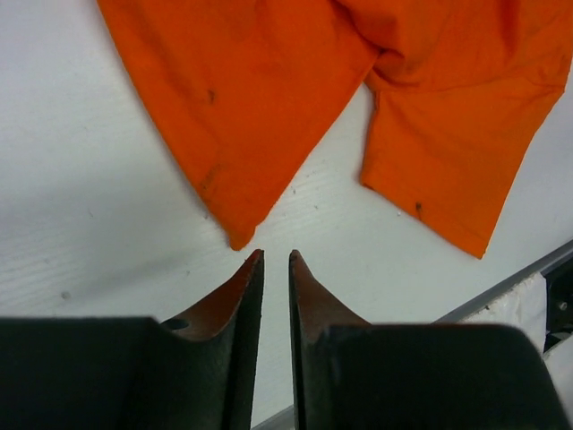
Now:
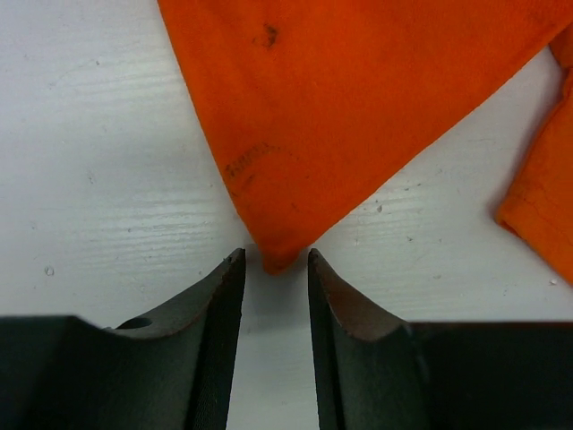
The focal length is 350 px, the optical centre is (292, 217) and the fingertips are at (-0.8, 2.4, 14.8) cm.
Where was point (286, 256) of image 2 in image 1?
[245, 236]
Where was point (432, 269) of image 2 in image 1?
[332, 223]
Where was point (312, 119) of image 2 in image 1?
[244, 144]
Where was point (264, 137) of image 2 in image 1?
[218, 161]
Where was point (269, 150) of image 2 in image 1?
[223, 168]
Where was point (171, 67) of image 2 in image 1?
[143, 124]
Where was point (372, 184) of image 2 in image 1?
[287, 179]
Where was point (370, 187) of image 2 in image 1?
[286, 180]
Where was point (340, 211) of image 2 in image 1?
[273, 199]
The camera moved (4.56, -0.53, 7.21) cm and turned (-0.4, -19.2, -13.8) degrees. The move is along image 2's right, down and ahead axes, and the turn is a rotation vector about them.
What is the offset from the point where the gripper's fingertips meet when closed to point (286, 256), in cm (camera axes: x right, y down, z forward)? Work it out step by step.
In image 1: (245, 236)
Lens distortion: small
Corrected for the turn = (245, 236) rotated by (0.4, 19.2, 13.8) degrees = (359, 236)
Disparity in x = 359 − 286 = 73 px
Pixels from centre = 359 − 292 = 67 px
Depth = (focal length × move right − pixels from centre × move ahead) / disparity = (350 × 4.56 − 67 × 7.21) / 73 = (1596 − 483.07) / 73 = 1112.93 / 73 = 15.2 cm
Right of the camera = (x − centre x) × depth / focal length = (286 − 292) × 15.2 / 350 = -0.3 cm
Down from the camera = (y − centre y) × depth / focal length = (256 − 217) × 15.2 / 350 = 1.7 cm
Offset = (right, down, depth) − fingertips = (-0.3, 1.7, 15.2) − (-0.8, 2.4, 14.8) = (0.5, -0.7, 0.4) cm
Would the fingertips close on that exact spot? maybe
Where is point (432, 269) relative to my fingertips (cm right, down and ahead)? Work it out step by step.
In image 1: (332, 223)
Lens distortion: small
Corrected for the turn = (332, 223) rotated by (0.4, 19.2, 13.8) degrees = (457, 246)
Disparity in x = 457 − 432 = 25 px
Pixels from centre = 457 − 292 = 165 px
Depth = (focal length × move right − pixels from centre × move ahead) / disparity = (350 × 4.56 − 165 × 7.21) / 25 = (1596 − 1189.65) / 25 = 406.35 / 25 = 16.3 cm
Right of the camera = (x − centre x) × depth / focal length = (432 − 292) × 16.3 / 350 = 6.5 cm
Down from the camera = (y − centre y) × depth / focal length = (269 − 217) × 16.3 / 350 = 2.4 cm
Offset = (right, down, depth) − fingertips = (6.5, 2.4, 16.3) − (-0.8, 2.4, 14.8) = (7.3, 0.0, 1.5) cm
Would the fingertips close on that exact spot? no
